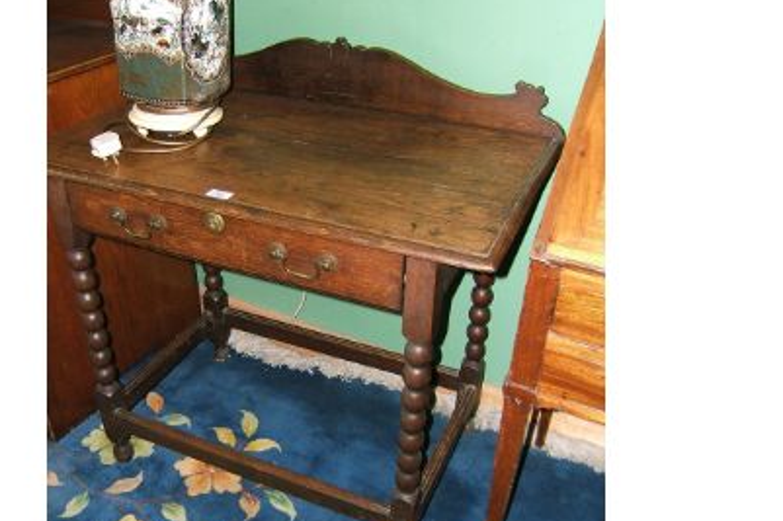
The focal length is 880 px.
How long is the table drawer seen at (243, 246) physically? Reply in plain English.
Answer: Along its longest axis, the table drawer seen at (243, 246) measures 60.2 centimetres.
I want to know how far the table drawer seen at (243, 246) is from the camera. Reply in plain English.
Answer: Relative to the camera, the table drawer seen at (243, 246) sits at a depth of 156.7 centimetres.
